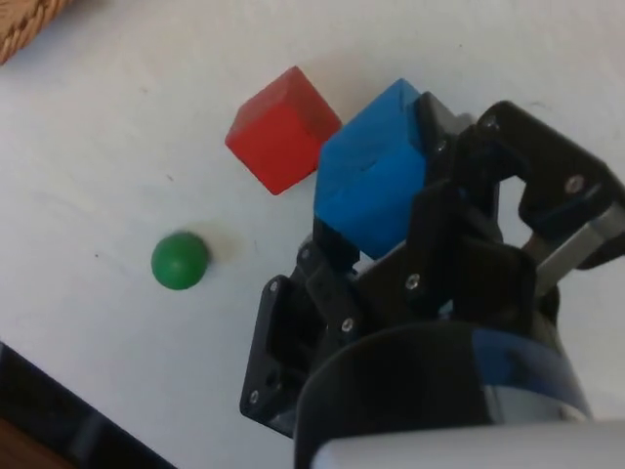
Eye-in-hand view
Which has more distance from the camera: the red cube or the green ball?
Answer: the green ball
